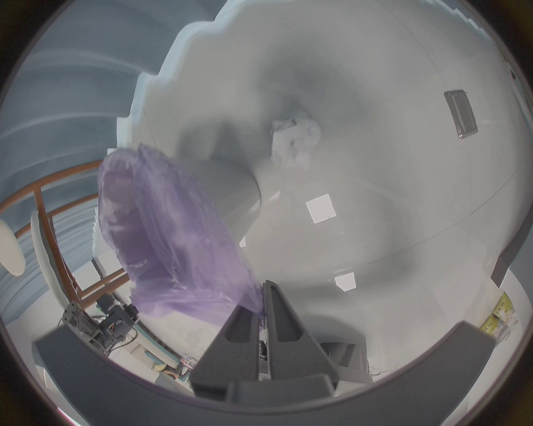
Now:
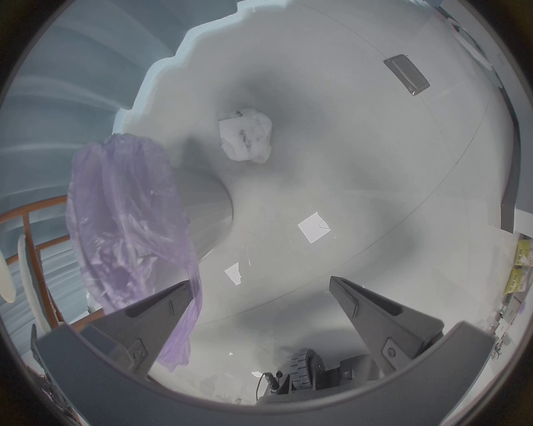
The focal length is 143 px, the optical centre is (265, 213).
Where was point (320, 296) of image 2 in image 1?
[321, 288]
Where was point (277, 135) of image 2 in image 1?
[322, 145]
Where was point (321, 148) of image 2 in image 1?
[360, 169]
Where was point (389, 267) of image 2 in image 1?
[383, 280]
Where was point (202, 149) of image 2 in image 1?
[240, 139]
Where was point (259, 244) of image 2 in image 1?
[281, 240]
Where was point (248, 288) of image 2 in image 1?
[263, 272]
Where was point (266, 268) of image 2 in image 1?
[282, 260]
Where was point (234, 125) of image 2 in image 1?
[288, 136]
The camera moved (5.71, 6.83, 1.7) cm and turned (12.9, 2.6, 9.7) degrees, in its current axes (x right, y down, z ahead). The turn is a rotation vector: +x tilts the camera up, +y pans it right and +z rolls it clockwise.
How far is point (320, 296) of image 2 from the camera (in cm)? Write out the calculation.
In image 1: (321, 288)
Lens distortion: too large to triangulate
Depth: about 31.2 cm
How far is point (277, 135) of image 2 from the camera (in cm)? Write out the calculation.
In image 1: (322, 145)
Lens distortion: too large to triangulate
Depth: about 27.0 cm
